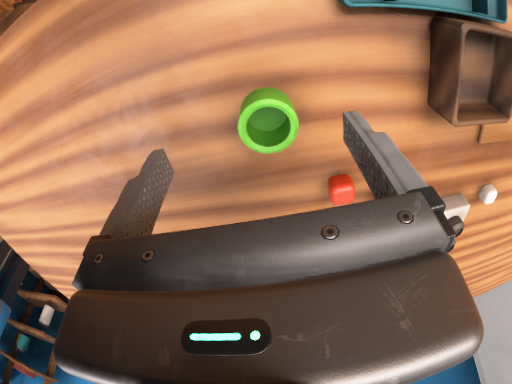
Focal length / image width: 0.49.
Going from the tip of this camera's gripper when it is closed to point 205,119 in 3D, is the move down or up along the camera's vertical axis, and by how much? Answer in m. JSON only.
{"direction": "up", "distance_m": 0.034}

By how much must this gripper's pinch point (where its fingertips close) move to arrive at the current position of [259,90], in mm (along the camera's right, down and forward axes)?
(5, -51, 40)

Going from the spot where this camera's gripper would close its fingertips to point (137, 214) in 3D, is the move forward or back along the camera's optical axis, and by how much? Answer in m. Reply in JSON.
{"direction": "back", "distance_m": 0.037}

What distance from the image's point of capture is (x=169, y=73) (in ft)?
0.600

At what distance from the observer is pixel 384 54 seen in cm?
16.9

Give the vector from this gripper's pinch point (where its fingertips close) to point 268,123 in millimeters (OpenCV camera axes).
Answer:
(13, -29, 63)

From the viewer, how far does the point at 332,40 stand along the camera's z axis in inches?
6.54

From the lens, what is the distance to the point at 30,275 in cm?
222.1

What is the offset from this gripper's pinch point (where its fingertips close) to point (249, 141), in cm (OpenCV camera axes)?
(-0.3, -0.9, 4.2)

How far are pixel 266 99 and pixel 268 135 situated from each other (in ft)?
0.145

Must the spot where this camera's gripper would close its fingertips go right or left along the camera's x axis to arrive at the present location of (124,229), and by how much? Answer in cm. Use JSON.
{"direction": "left", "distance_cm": 5.6}

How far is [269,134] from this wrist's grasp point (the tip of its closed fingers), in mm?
67

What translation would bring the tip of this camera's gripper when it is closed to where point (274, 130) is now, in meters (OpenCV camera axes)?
(0.018, -0.024, 0.066)

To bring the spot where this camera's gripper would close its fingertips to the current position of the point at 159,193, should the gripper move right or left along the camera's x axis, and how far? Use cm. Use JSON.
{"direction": "left", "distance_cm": 5.3}

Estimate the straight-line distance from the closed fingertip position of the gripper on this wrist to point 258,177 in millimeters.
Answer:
105

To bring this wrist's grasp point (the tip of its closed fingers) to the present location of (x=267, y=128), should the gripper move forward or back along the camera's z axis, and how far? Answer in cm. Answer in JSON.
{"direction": "forward", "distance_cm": 6.6}

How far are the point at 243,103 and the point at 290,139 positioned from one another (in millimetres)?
47

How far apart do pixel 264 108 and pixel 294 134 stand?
1.51 inches

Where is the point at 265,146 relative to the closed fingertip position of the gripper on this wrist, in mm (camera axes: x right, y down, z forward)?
(10, -6, 47)

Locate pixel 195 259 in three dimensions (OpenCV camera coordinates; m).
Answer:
(-0.016, 0.017, 0.062)
